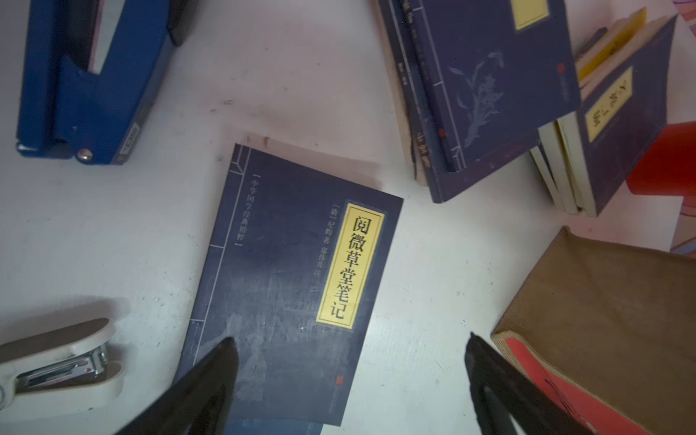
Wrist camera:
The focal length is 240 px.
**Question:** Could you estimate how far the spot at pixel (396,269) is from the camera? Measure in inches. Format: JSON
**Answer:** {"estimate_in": 9.8}

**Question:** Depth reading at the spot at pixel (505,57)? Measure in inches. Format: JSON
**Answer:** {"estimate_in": 7.8}

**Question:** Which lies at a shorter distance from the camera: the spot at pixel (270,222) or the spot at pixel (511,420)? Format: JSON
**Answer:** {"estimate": "spot at pixel (511,420)"}

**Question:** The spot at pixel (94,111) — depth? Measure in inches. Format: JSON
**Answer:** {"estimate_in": 5.1}

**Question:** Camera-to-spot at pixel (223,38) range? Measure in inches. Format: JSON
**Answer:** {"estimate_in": 6.7}

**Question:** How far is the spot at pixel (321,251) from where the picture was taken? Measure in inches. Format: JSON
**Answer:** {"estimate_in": 7.5}

